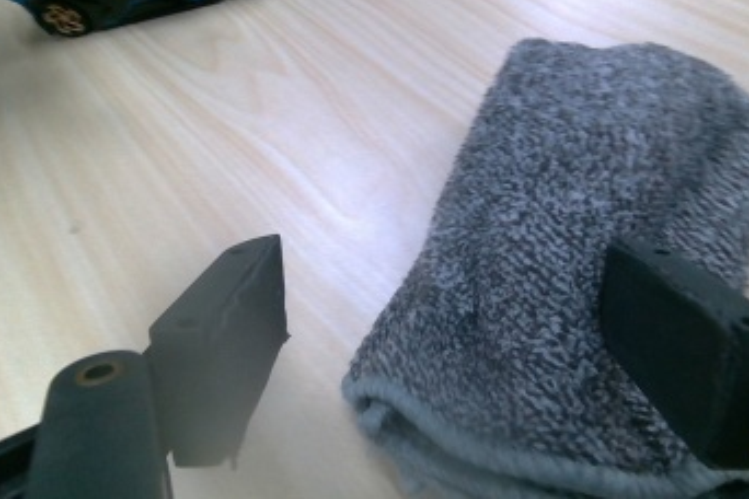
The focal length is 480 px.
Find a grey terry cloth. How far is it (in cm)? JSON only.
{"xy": [620, 145], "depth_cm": 12.8}
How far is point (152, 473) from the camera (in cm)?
4.9
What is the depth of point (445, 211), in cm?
14.5
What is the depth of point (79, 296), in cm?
17.4
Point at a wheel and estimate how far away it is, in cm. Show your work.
Position in the image: (64, 20)
Edges: (36, 18), (88, 18)
Apparent span = 88 − 36 = 52 px
True span ≈ 2.6 cm
Depth = focal length × true span / apparent span = 480 × 2.6 / 52 = 24.0 cm
